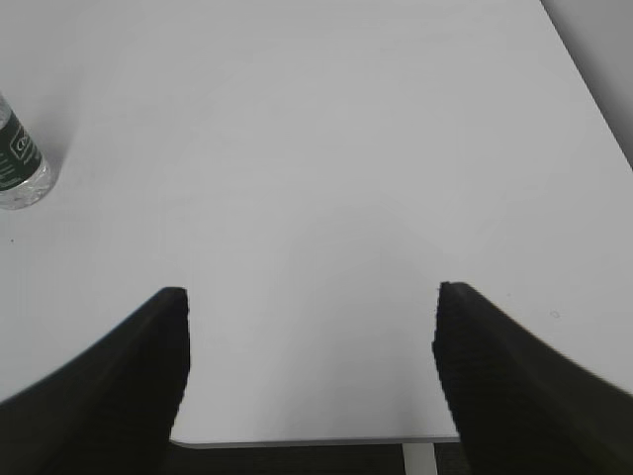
- jaw tip to the bottle distance: 0.363 m
